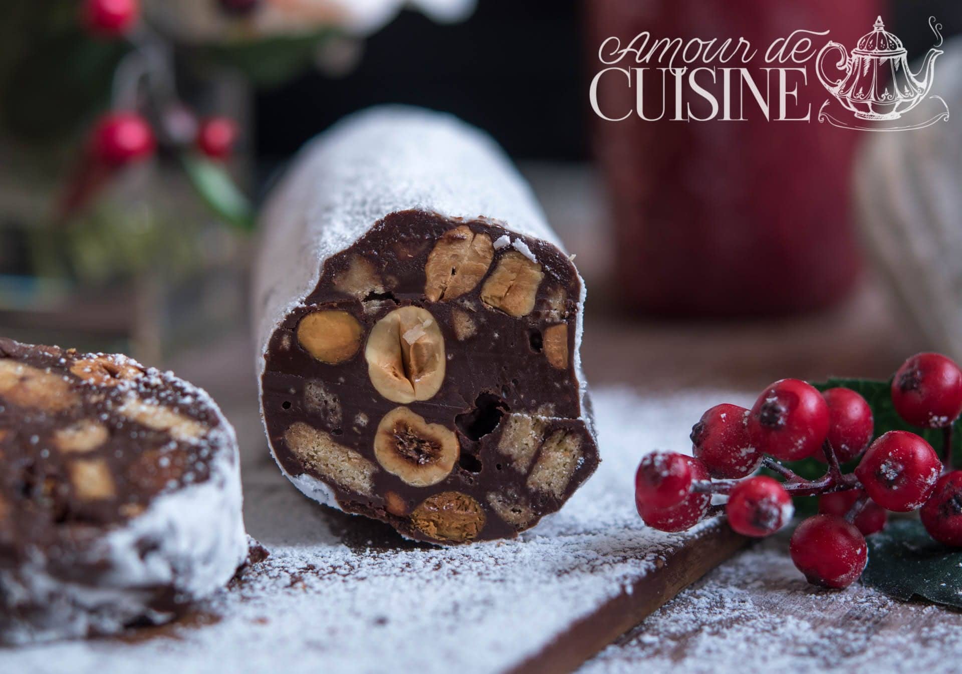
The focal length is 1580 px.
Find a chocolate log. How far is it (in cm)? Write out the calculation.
Location: (420, 333)
Endpoints: (358, 115), (477, 537)
Span in the image = sqrt((477 - 358)^2 + (537 - 115)^2) = 438 px
Actual span: about 6.6 cm
Depth = focal length * actual span / span in the image = 1580 * 6.6 / 438 = 23.8 cm
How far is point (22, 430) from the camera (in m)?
0.21
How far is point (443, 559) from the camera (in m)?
0.23
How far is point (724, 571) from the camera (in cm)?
24.0
